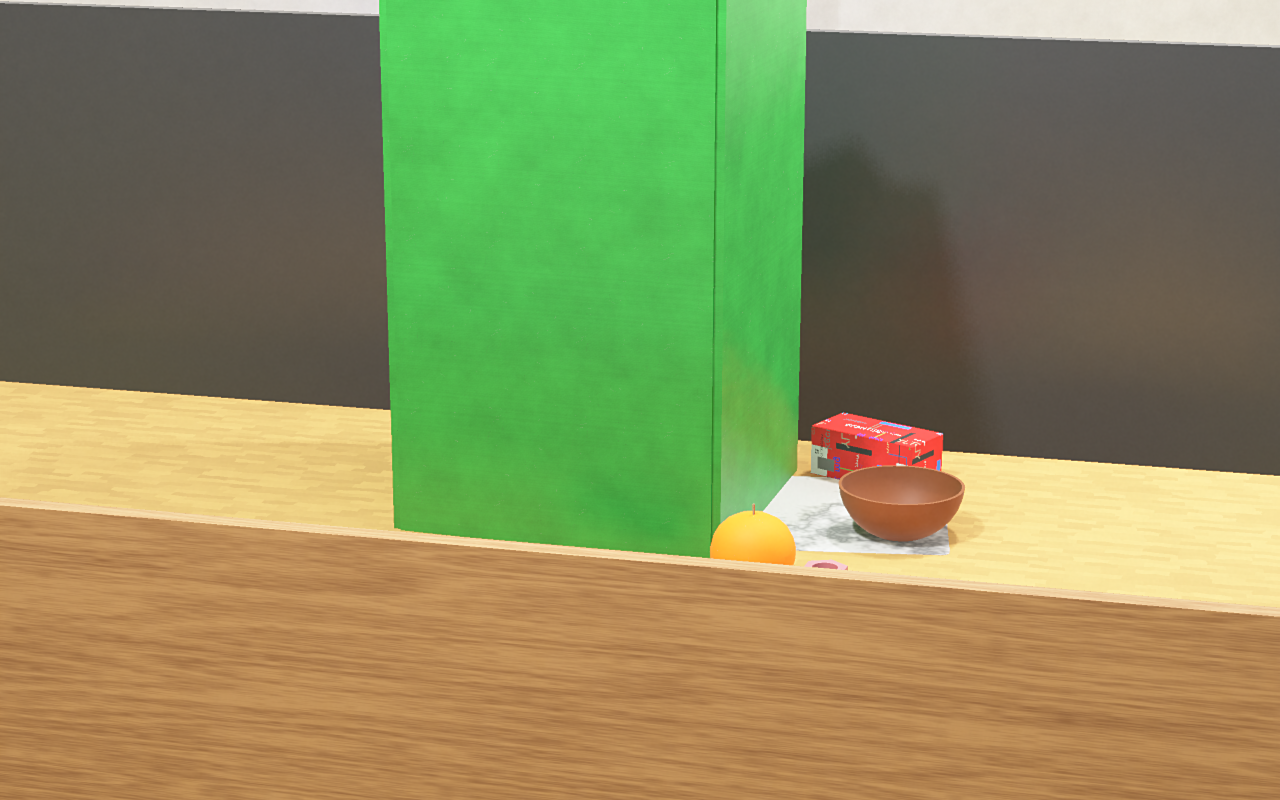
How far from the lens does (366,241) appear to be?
10.134ft

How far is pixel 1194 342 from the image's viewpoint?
9.413 ft

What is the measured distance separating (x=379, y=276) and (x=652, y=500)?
2.770ft

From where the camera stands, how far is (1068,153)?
2.844 metres

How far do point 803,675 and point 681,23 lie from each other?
0.631 meters

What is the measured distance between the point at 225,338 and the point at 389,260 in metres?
0.840

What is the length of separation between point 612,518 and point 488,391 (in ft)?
0.571

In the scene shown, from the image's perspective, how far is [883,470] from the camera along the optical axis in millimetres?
2501

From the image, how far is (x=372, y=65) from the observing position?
3.022m

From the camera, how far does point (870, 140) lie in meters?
2.897

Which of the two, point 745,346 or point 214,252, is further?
point 214,252

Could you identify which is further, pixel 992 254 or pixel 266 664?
pixel 992 254

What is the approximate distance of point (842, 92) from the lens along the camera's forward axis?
288.9 centimetres

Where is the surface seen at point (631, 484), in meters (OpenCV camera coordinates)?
(-0.008, 0.082, 2.371)

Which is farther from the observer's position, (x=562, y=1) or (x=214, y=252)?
(x=214, y=252)

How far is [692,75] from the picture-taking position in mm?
2241

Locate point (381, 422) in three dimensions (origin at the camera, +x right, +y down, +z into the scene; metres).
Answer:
(-0.299, 0.026, 2.822)
